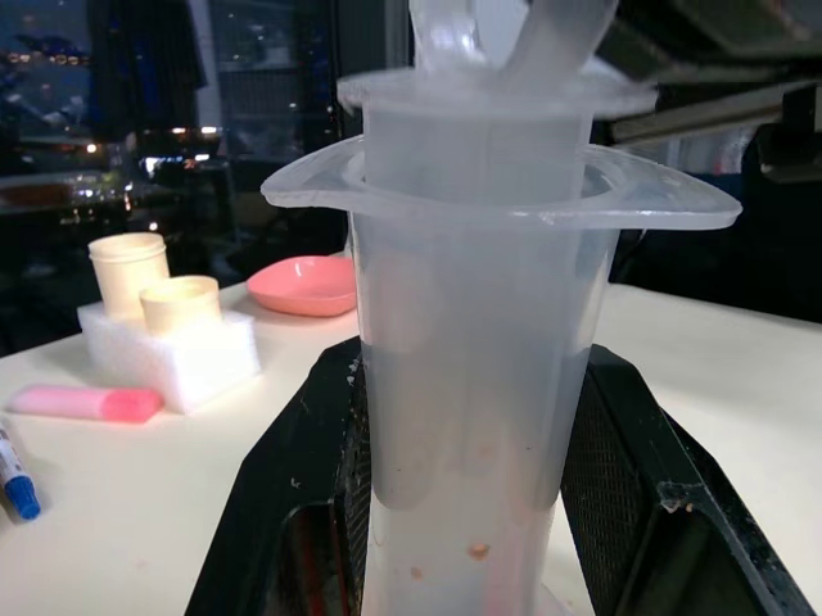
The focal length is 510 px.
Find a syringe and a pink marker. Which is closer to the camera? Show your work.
Syringe: at (474, 385), depth ~ 7.0 cm
Pink marker: at (84, 401), depth ~ 39.7 cm
Compare the depths: 7.0 < 39.7
Answer: syringe
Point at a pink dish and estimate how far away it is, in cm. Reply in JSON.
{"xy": [308, 284], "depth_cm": 65.2}
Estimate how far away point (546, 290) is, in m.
0.065
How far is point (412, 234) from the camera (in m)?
0.063
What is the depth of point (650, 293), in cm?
74.0
